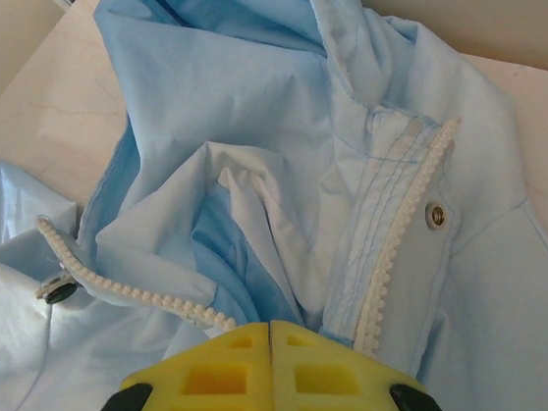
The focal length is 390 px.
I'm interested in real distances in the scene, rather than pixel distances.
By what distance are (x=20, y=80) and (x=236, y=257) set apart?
45.7 cm

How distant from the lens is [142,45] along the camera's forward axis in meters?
0.229

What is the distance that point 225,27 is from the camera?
0.254m

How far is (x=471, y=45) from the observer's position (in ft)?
0.755

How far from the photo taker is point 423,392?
63mm

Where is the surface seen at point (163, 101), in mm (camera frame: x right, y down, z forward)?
(-64, -60, 221)

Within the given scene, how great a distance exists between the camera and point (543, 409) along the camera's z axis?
0.141 metres

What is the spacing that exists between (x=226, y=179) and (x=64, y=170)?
0.221 metres

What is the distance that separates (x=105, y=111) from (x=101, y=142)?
0.037 metres

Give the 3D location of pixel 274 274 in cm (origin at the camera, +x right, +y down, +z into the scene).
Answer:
(0.0, 3.3, 18.5)

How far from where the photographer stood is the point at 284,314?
17.9 centimetres

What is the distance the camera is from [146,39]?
230 mm

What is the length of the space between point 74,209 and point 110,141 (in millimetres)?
68

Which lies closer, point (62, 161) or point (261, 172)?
point (261, 172)

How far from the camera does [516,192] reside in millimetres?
184

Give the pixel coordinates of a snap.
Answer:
[435, 214]

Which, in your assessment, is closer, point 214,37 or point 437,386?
point 437,386

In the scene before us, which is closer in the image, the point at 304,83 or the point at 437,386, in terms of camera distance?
the point at 437,386
